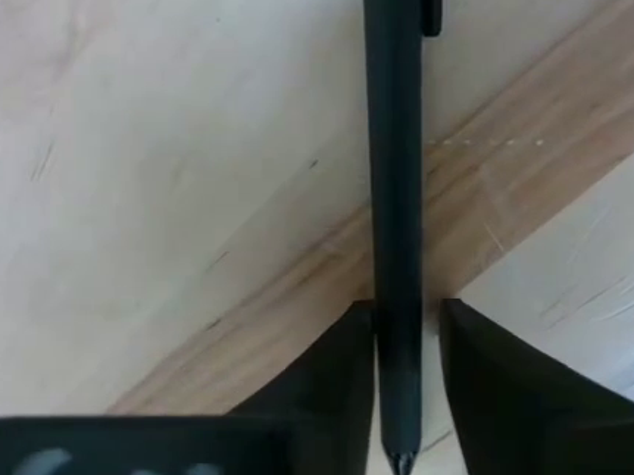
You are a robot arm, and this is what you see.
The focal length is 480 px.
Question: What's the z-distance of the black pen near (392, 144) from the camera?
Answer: 89mm

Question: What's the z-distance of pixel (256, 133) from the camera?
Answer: 94mm

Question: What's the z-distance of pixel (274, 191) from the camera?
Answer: 98mm

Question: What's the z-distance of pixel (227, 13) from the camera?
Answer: 87mm

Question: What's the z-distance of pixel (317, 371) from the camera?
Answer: 71mm

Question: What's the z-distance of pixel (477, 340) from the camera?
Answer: 80mm

